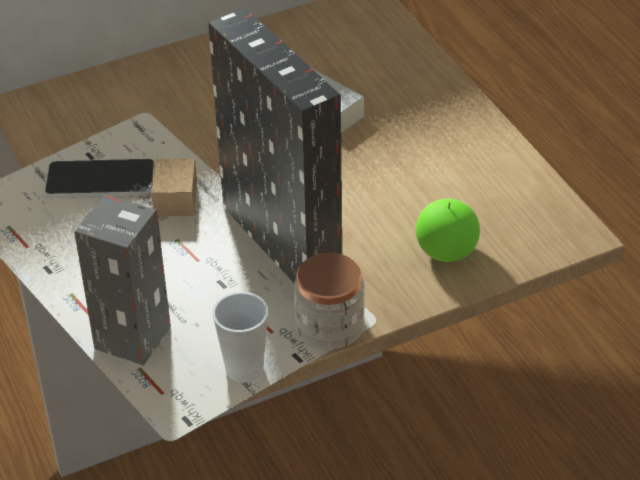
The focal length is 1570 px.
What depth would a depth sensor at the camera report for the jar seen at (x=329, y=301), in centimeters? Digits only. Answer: 191
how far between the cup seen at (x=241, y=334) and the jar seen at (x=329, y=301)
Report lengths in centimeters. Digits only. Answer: 12
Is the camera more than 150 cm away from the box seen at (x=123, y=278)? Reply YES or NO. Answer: YES
